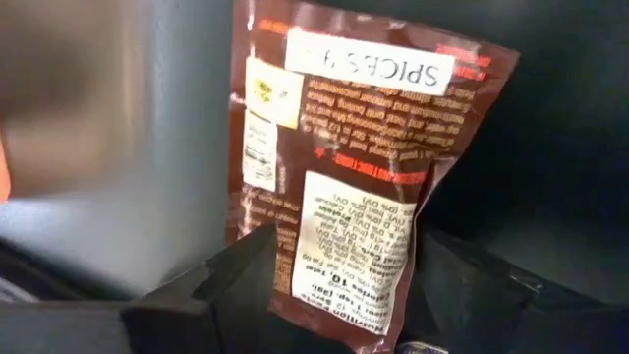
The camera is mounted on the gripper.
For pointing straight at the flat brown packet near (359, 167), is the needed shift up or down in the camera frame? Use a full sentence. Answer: In image space, the end effector points at the flat brown packet near (359, 167) after moving up.
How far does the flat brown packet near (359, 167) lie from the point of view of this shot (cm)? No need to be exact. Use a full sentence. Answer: Looking through the camera, the flat brown packet near (359, 167) is about 8 centimetres away.
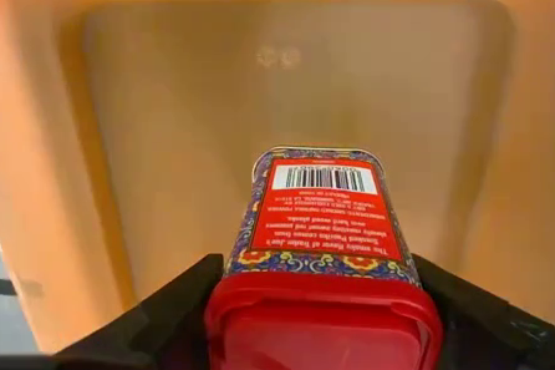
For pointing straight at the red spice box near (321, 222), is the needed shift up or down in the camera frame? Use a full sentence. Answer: In image space, the end effector points at the red spice box near (321, 222) after moving up.
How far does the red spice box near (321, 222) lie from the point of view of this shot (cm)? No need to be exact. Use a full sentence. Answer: Looking through the camera, the red spice box near (321, 222) is about 10 centimetres away.
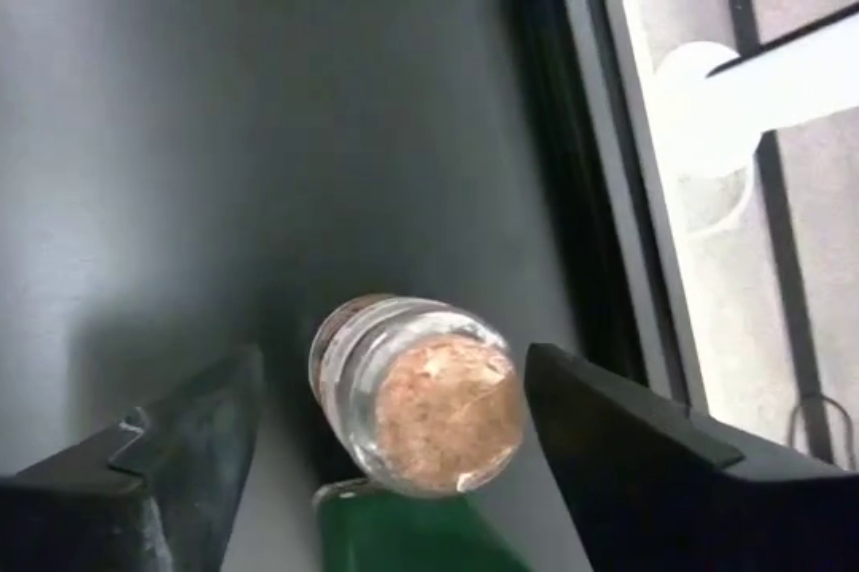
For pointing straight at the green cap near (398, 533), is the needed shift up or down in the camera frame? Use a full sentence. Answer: In image space, the end effector points at the green cap near (398, 533) after moving down.
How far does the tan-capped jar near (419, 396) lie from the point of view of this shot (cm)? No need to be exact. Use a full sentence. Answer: Looking through the camera, the tan-capped jar near (419, 396) is about 10 centimetres away.
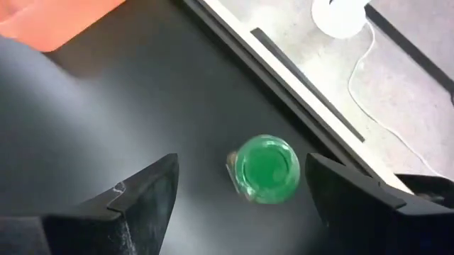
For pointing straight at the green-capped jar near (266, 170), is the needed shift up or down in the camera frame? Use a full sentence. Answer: In image space, the end effector points at the green-capped jar near (266, 170) after moving down.
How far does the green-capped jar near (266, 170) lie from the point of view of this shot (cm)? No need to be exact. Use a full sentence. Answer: Looking through the camera, the green-capped jar near (266, 170) is about 16 centimetres away.
